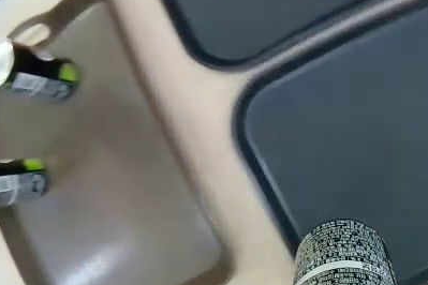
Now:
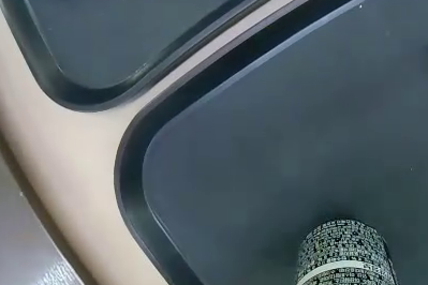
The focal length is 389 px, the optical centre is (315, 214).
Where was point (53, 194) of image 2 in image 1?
[172, 125]
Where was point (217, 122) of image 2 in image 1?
[297, 87]
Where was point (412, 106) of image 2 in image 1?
[410, 86]
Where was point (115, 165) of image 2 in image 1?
[229, 105]
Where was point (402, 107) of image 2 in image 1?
[404, 87]
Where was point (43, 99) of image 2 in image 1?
[178, 62]
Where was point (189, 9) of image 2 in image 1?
[287, 22]
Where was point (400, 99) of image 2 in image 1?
[403, 82]
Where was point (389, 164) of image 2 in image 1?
[396, 119]
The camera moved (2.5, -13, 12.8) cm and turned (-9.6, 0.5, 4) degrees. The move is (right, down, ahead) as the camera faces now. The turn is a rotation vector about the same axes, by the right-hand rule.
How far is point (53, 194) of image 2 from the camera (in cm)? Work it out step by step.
Same point in image 1: (172, 125)
Lens distortion: too large to triangulate
Depth by eye ~ 23.2 cm
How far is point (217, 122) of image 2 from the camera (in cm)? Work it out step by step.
Same point in image 1: (297, 87)
Lens distortion: too large to triangulate
Depth by eye ~ 21.4 cm
